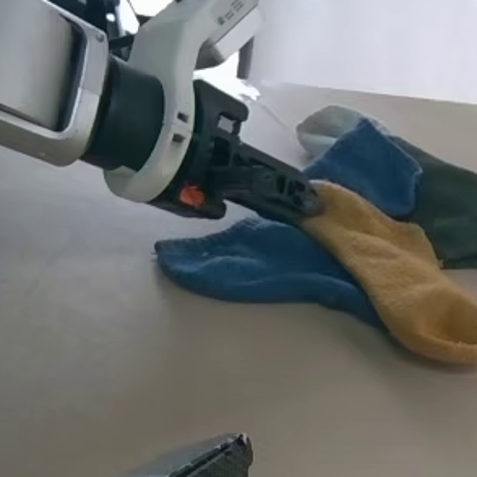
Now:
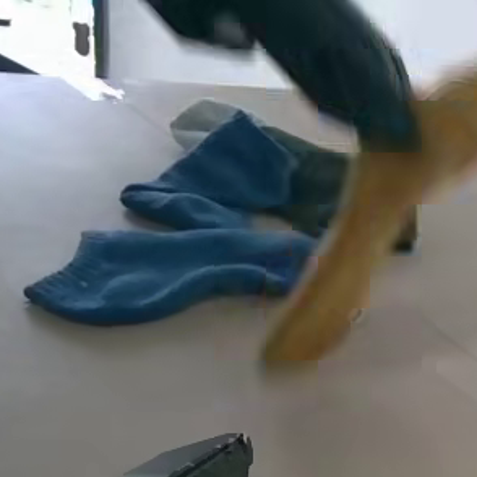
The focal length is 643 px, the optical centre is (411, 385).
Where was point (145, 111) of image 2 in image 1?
[276, 112]
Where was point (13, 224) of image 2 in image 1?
[142, 213]
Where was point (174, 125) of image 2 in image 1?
[300, 128]
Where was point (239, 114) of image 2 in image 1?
[364, 121]
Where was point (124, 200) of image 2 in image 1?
hidden
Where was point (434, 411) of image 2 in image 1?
out of view
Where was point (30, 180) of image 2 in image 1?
hidden
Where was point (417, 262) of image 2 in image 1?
out of view
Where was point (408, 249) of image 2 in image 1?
out of view
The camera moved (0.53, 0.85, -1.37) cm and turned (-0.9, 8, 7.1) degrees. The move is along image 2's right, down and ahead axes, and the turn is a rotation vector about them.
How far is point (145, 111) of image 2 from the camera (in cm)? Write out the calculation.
Match in image 1: (276, 112)
Lens distortion: small
Corrected for the turn = (276, 112) rotated by (0.9, -8, -7.1) degrees = (142, 113)
Parallax in x = 142 - 145 = -3 px, too small to triangulate
Depth by eye ≈ 59.3 cm
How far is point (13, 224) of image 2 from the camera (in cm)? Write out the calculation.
Match in image 1: (142, 213)
Lens distortion: too large to triangulate
Depth by eye ≈ 37.4 cm
